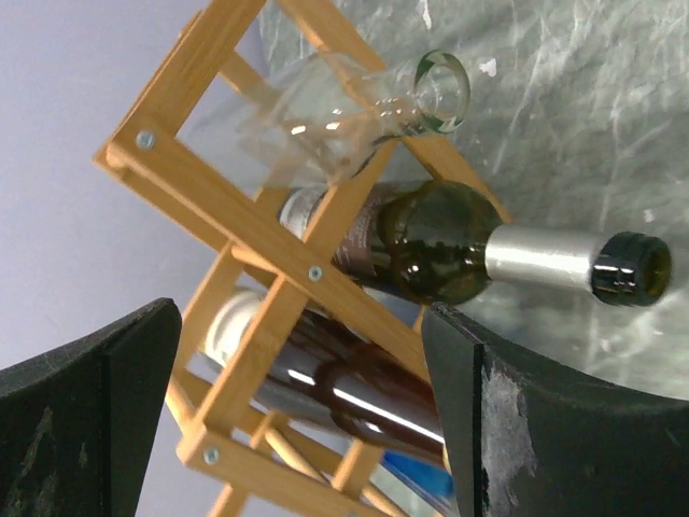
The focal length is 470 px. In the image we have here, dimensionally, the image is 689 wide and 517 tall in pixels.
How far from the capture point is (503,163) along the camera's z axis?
320mm

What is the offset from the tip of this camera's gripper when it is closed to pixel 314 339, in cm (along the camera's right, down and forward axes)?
(-0.4, 3.1, 13.2)

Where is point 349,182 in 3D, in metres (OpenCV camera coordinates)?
(0.002, -0.042, 0.258)

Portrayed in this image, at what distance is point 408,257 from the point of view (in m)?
0.255

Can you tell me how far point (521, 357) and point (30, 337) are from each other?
51.8cm

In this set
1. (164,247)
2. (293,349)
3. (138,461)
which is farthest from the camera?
(164,247)

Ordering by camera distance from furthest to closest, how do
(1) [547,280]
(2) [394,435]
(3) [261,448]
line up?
(3) [261,448], (2) [394,435], (1) [547,280]

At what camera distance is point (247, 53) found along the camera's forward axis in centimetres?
60.1

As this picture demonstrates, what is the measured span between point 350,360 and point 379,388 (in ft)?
0.093

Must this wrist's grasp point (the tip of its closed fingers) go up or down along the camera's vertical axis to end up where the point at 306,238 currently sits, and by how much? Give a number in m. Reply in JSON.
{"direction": "up", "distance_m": 0.029}

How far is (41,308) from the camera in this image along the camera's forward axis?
0.470 m

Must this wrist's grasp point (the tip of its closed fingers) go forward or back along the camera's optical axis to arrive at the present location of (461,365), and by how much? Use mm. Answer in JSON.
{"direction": "back", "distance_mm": 37}

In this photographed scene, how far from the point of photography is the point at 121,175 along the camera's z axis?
11.34 inches

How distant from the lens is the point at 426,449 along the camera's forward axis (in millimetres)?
215

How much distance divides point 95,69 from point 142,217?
0.174 meters

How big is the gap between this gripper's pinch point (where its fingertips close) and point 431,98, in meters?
0.090

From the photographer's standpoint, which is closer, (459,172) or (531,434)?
(531,434)

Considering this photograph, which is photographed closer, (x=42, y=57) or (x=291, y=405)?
(x=291, y=405)

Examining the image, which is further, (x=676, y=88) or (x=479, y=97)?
(x=479, y=97)

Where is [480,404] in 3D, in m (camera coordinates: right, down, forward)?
(0.028, 0.030, 0.099)

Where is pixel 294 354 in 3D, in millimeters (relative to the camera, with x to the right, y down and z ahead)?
(-30, 58, 281)

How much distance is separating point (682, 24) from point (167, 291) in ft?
1.640

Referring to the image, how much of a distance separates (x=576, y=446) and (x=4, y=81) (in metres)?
0.594

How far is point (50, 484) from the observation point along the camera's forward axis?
0.076 metres

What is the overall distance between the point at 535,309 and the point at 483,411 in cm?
24.8

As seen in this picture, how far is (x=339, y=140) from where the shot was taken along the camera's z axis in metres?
0.210

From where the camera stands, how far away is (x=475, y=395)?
10.3cm
